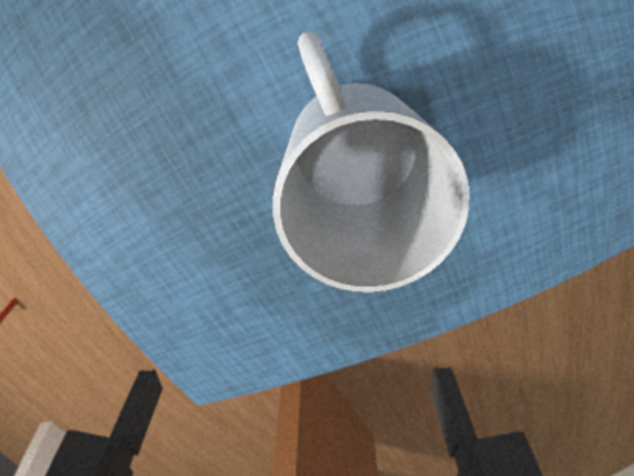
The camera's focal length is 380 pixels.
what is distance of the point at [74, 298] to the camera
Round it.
5ft

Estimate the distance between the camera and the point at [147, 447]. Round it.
7ft

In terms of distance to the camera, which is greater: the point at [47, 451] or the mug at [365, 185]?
the point at [47, 451]

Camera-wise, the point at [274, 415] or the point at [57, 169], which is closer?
the point at [57, 169]

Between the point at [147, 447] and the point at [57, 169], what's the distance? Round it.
8ft

